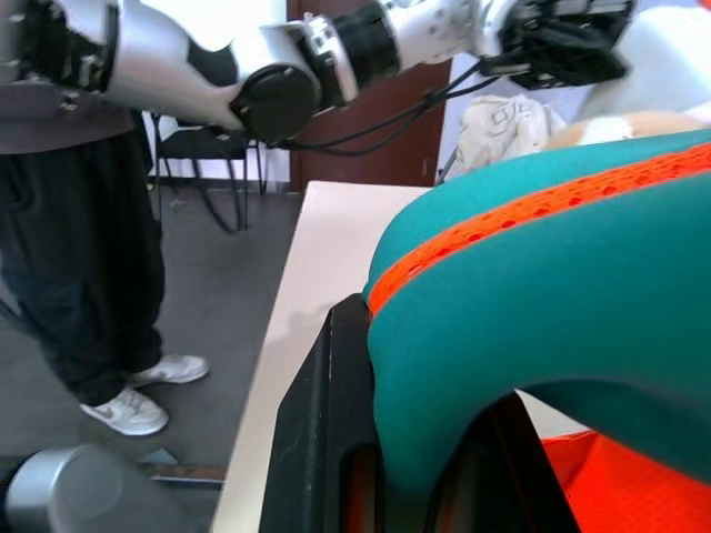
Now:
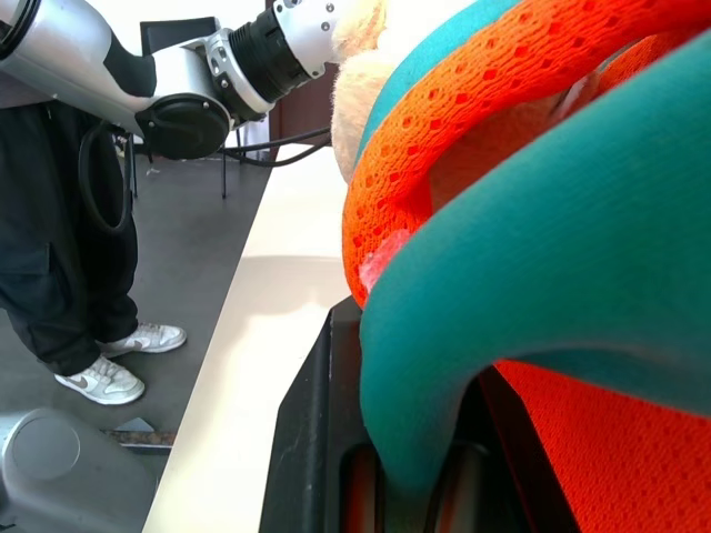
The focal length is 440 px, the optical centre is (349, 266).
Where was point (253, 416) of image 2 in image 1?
hidden
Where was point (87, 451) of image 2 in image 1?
[127, 487]
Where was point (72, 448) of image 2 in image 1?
[114, 484]
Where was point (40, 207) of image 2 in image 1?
[76, 242]
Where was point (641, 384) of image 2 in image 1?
on the gripper
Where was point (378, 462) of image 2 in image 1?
on the gripper
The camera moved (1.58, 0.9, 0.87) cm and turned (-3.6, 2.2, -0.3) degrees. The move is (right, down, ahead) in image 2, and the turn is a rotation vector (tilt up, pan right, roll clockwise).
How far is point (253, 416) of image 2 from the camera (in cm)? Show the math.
In image 1: hidden, so can't triangulate
Estimated depth ≈ 30.2 cm
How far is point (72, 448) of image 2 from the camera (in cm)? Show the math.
In image 1: (114, 484)
Lens distortion: small
Without the rotation = (114, 484) rotated by (3.6, -2.2, 0.3) degrees = (98, 453)
Disparity in x = 98 − 72 = 26 px
Pixels from centre = 98 − 349 = -251 px
Depth = (focal length × move right − pixels from centre × move ahead) / disparity = (440 × 1.58 − (-251) × 0.87) / 26 = (695.2 − (-218.37)) / 26 = 913.57 / 26 = 35.1 cm
